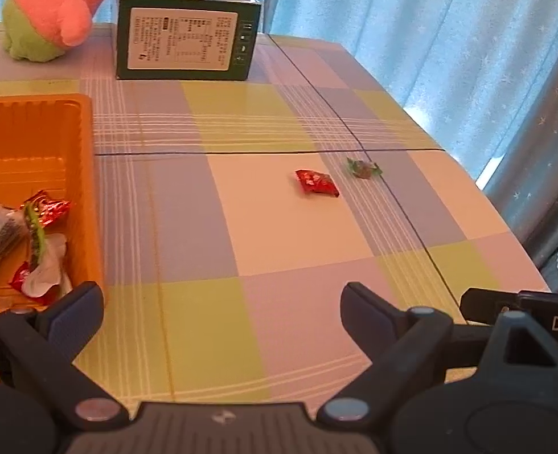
> Is the gap between the camera and the orange tray @ (86, 167) smaller than 30 inches? Yes or no?
Yes.
> Estimate depth: the green box @ (187, 40). Use inches. Just the number.
21.8
> Estimate the camera's range to the pink plush @ (58, 4). Use inches. Just the number.
19.4
> Am I right that the spot at (535, 144) is closer to the camera than the spot at (187, 261), or not? Yes or no?
No.
> Which one is closer to the lens, the spot at (261, 27) or the spot at (551, 185), in this image?
spot at (261, 27)
> how much deeper in the frame is the spot at (107, 164) than the spot at (90, 402)
Use inches. Just the number.
14.7
> Guess how far the spot at (221, 170) is from the lens. Use inches. Just the number.
18.7
> Say how far the green box @ (187, 40) is from the pink plush @ (58, 4). Use inches. Just the number.
8.0
